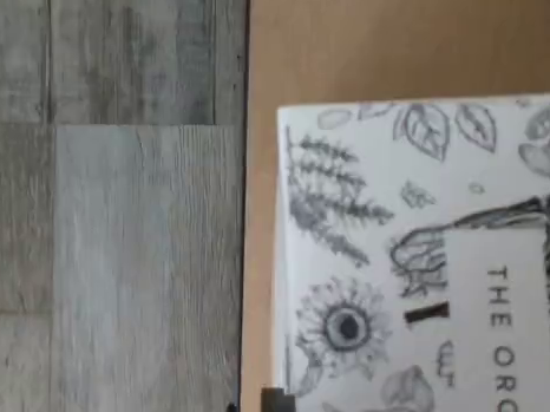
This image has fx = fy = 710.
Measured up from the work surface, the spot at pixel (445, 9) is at 0.0 cm.
